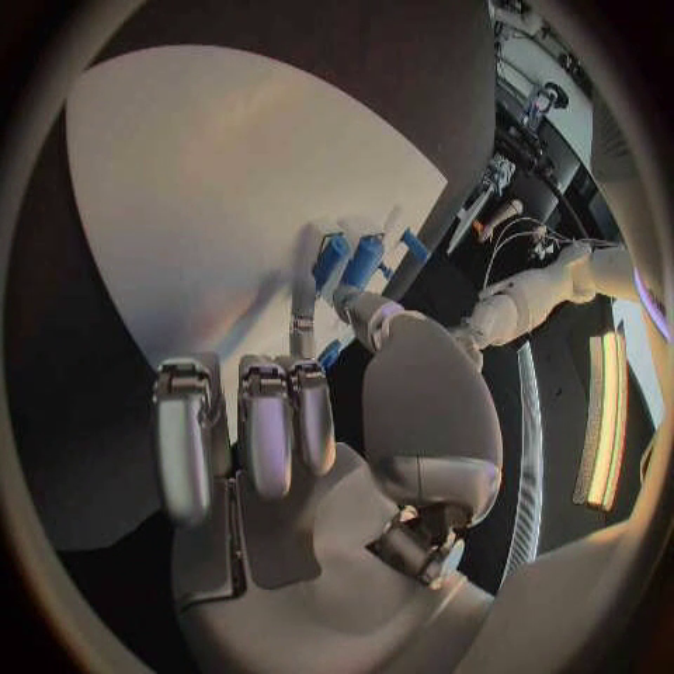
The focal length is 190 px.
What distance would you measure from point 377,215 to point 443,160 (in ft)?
0.477

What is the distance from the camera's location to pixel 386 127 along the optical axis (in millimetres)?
95

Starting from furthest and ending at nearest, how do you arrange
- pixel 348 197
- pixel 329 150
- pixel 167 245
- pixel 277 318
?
pixel 277 318
pixel 348 197
pixel 329 150
pixel 167 245

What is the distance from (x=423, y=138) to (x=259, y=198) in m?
0.162

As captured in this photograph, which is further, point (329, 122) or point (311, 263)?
point (311, 263)

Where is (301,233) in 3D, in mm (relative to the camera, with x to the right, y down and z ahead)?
(-20, -53, 114)

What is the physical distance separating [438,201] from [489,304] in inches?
8.49

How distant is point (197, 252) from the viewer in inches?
2.78

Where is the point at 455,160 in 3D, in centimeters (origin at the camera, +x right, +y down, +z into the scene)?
(19.8, -22.6, 21.6)

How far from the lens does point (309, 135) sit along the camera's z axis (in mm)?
71

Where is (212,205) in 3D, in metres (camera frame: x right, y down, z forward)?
(-0.050, -0.044, 0.063)

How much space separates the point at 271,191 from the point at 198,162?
3.8 cm

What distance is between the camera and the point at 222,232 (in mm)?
75

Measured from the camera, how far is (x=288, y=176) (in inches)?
3.17

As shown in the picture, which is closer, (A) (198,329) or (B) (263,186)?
(B) (263,186)

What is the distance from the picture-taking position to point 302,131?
68mm

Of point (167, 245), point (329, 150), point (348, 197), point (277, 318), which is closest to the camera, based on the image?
point (167, 245)

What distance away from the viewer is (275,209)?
0.089 meters

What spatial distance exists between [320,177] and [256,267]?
0.057 metres

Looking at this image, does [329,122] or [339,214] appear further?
[339,214]

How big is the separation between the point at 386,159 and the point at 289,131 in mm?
88

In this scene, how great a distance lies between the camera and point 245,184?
68 millimetres

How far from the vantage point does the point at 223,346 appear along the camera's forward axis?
125mm
